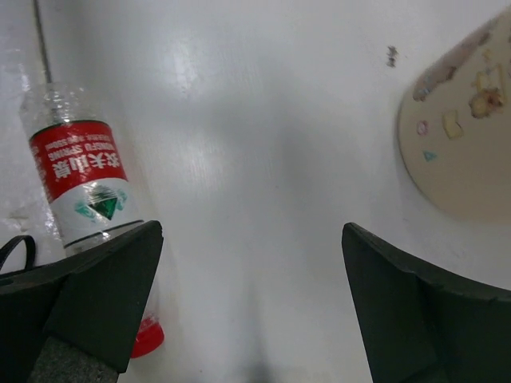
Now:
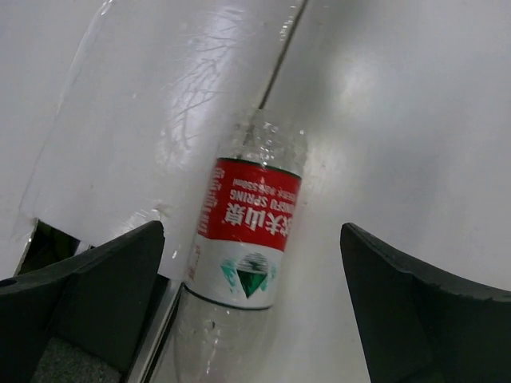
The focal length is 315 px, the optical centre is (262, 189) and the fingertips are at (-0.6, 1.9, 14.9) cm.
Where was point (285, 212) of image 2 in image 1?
[103, 149]
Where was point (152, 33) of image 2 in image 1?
out of view
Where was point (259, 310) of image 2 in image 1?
[128, 225]
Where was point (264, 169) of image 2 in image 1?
[65, 126]
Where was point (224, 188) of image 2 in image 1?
[43, 157]
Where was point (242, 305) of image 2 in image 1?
[108, 227]
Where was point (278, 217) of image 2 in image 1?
[99, 154]
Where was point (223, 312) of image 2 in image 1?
[94, 240]
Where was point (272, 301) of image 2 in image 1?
[136, 216]
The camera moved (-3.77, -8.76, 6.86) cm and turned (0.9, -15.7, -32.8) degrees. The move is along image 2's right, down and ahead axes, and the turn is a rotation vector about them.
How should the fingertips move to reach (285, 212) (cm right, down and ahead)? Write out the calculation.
Same point in image 1: (103, 149)
Lens distortion: small
Without the rotation = (103, 149) rotated by (-0.9, 15.7, 32.8) degrees = (237, 106)
Parallax in y = 106 - 212 = -106 px
Pixels from centre = 106 - 189 = -83 px
Depth = (focal length * move down - pixels from centre * move ahead) / parallax = (315 * (-8.76) - (-83) * 6.86) / (-106) = (-2759.4 - (-569.38)) / (-106) = -2190.02 / (-106) = 20.7 cm
Right of the camera = (x - centre x) * depth / focal length = (285 - 262) * 20.7 / 315 = 1.5 cm
Down from the camera = (y - centre y) * depth / focal length = (212 - 189) * 20.7 / 315 = 1.5 cm
From the fingertips = (right, down, depth) - fingertips = (1.5, 1.5, 20.7) - (-0.6, 1.9, 14.9) = (2.1, -0.4, 5.8) cm
Between the fingers? no
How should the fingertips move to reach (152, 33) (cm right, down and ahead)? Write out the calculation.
Same point in image 1: out of view, so can't triangulate
Estimated depth: about 25.8 cm
Right of the camera: about -9.2 cm
Down from the camera: about -13.0 cm
From the fingertips = (right, down, depth) - fingertips = (-9.2, -13.0, 25.8) - (-0.6, 1.9, 14.9) = (-8.6, -14.9, 10.9) cm
Between the fingers? no
